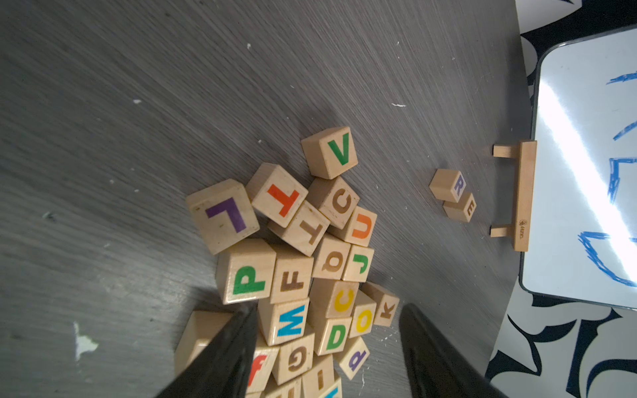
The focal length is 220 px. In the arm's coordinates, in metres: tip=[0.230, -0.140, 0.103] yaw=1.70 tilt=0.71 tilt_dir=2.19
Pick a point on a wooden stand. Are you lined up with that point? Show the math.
Wooden stand: pixel (523, 151)
Where the gripper would land if it went straight down: (265, 265)
Error right in the image ≈ 0.445 m
Error up in the image ≈ 0.069 m
Image right, in the arm's axes = (cos(yaw), sin(yaw)) = (cos(1.70), sin(1.70)) = (-0.129, 0.992)
Image up, in the arm's axes = (-sin(yaw), cos(yaw)) = (-0.992, -0.129)
Move = error right × image right + error up × image up = 0.445 × (-0.129, 0.992) + 0.069 × (-0.992, -0.129) = (-0.126, 0.433) m
Target = tip + move = (0.230, -0.140) + (-0.126, 0.433) = (0.104, 0.293) m
Distance to move = √((-0.126)² + 0.433²) = 0.451 m
Lined up (within 0.02 m)? 0.451 ≥ 0.02, so no
